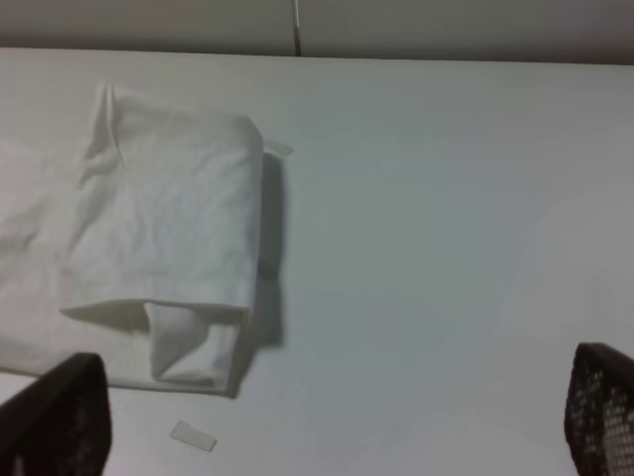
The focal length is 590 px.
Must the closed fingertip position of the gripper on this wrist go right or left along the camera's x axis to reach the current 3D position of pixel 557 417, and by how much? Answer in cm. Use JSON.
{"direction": "right", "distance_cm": 14.6}

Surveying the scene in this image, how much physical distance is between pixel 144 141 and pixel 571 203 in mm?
356

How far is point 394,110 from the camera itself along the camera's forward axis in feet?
1.903

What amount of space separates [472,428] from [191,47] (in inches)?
19.90

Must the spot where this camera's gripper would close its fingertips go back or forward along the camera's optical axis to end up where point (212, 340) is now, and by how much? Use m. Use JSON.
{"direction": "forward", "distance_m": 0.258}

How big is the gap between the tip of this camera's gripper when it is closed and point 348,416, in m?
0.272

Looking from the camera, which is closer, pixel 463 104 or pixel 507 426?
pixel 507 426

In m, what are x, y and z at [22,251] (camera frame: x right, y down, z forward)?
(-0.215, 0.007, 0.442)

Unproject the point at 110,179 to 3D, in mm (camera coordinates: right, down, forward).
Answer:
(-167, -51, 490)

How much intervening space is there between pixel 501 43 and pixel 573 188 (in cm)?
20.7

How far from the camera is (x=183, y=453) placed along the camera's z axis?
1.200 feet

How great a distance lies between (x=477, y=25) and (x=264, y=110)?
9.29 inches

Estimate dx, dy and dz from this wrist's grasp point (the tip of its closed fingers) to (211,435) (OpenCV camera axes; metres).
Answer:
(-0.069, 0.089, 0.253)

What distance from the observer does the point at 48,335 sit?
0.395 metres

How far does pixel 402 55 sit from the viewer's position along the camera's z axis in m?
0.649

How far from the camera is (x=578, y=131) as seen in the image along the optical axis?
547 mm

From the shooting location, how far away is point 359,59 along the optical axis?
2.110ft

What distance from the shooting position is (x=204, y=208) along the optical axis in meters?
0.465

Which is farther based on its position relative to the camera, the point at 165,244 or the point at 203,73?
the point at 203,73

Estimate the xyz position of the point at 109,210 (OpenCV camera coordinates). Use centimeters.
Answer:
(-16.0, -2.4, 46.6)

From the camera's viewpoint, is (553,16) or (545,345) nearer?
(545,345)

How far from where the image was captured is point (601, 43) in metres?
0.617

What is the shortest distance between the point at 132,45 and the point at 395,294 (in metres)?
0.441

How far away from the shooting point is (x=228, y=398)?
38.7 centimetres

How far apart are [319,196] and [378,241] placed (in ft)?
0.230
